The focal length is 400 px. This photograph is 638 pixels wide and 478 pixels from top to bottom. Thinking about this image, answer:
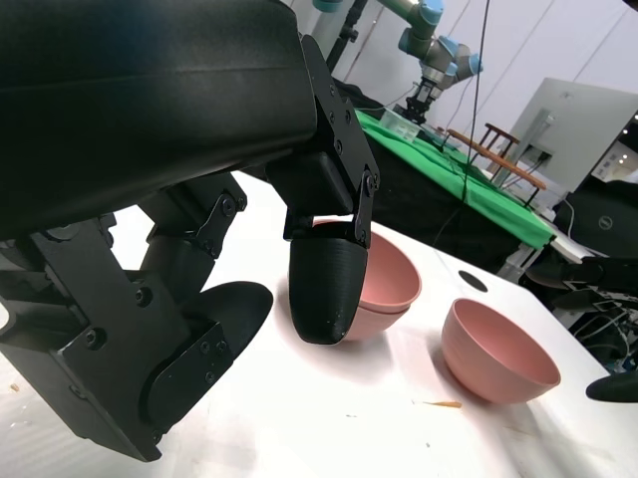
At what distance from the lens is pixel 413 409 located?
1.053ft

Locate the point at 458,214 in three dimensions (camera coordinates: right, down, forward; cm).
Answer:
(36.8, -6.7, 108.6)

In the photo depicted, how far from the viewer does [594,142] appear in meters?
1.404

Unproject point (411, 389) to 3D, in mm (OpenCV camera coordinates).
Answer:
(76, 132, 343)

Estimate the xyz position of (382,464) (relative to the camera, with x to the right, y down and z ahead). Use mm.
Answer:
(38, 149, 259)

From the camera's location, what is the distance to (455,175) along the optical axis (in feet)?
3.516

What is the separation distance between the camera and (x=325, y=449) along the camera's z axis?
0.247 m

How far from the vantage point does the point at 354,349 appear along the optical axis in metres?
0.354

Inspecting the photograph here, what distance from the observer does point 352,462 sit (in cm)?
24.8

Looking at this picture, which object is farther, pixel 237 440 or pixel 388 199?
pixel 388 199

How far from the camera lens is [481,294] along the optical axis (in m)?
0.655

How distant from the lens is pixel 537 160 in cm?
166.1

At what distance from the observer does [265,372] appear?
27.8 cm

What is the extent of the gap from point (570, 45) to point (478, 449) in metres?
2.533

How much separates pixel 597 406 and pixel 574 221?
1.397 metres

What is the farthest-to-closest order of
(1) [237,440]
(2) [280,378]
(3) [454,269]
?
1. (3) [454,269]
2. (2) [280,378]
3. (1) [237,440]

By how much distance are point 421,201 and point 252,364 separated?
84.8cm

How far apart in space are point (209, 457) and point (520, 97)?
2.519 meters

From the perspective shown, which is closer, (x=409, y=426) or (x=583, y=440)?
(x=409, y=426)

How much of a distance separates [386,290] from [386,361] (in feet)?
0.218

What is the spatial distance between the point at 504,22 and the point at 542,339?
202.5 cm

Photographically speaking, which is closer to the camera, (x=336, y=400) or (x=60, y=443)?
(x=60, y=443)

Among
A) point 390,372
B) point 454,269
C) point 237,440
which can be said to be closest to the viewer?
point 237,440
